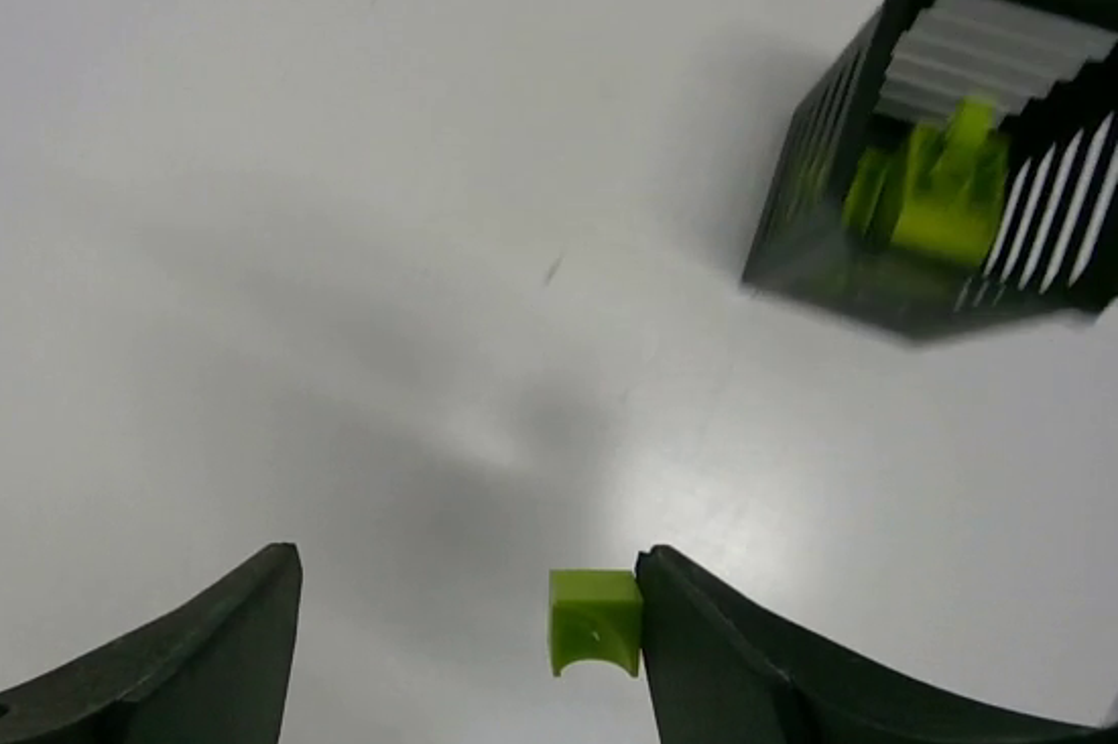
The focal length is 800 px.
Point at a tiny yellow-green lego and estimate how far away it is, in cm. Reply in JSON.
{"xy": [596, 604], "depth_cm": 14.3}
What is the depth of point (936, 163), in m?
0.26
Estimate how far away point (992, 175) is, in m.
0.26
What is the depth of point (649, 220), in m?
0.32
